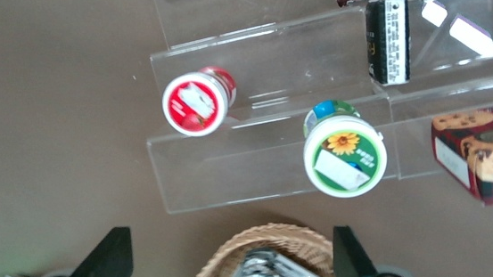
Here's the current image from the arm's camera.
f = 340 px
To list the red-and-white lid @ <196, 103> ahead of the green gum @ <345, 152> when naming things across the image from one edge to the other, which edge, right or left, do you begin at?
left
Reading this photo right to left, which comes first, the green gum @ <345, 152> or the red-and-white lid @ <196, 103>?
the green gum
